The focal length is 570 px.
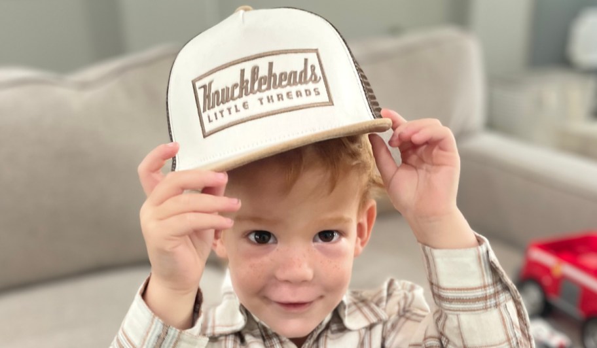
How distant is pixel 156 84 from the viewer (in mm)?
923

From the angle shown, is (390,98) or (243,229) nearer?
(243,229)

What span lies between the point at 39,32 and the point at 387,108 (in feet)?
3.15

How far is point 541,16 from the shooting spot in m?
1.73

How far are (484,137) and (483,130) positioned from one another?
0.07 meters

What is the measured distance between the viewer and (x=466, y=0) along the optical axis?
5.13 feet

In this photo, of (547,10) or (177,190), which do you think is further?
(547,10)

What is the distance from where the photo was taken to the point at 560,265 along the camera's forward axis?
856 millimetres

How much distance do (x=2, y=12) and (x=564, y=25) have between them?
157 cm

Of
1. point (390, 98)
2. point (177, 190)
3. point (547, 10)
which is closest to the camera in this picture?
point (177, 190)

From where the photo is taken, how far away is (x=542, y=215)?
3.39ft

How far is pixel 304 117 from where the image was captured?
395mm

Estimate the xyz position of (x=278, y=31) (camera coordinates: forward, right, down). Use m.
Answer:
(0.41, -0.01, -0.10)

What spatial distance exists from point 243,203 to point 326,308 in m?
0.11

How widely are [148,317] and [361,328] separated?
0.19 metres

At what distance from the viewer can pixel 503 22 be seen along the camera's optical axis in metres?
1.65

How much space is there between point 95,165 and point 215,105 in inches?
22.5

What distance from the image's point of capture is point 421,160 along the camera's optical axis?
46 centimetres

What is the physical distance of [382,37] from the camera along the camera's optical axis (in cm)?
113

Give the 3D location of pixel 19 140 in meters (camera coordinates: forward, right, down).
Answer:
(0.87, -0.42, -0.05)

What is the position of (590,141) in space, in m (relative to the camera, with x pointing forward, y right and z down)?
(1.43, 0.73, -0.08)

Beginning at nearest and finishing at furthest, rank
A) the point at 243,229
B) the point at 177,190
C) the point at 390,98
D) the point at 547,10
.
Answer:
the point at 177,190, the point at 243,229, the point at 390,98, the point at 547,10

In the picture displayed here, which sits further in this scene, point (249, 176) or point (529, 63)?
point (529, 63)
